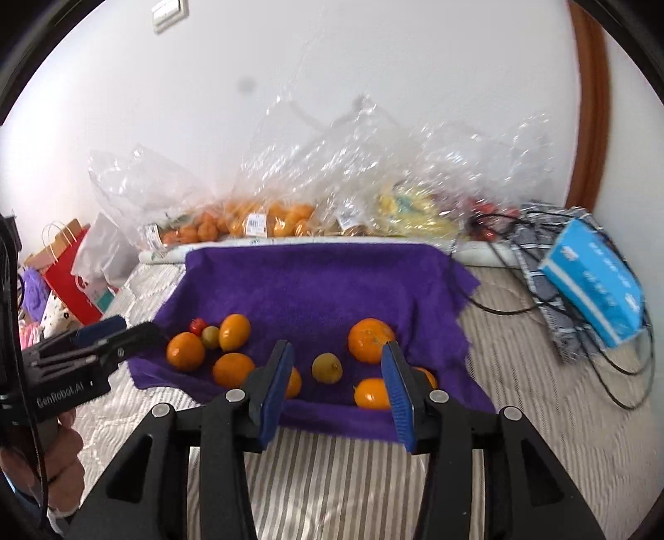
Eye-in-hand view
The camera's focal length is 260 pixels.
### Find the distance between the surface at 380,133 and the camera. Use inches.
12.9 inches

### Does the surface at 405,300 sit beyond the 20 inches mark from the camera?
No

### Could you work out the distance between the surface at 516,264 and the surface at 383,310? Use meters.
0.197 meters

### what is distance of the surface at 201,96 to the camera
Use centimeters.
33.3 centimeters

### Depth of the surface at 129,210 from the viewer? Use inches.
12.8 inches

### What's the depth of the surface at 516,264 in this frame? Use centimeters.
28.1 centimeters

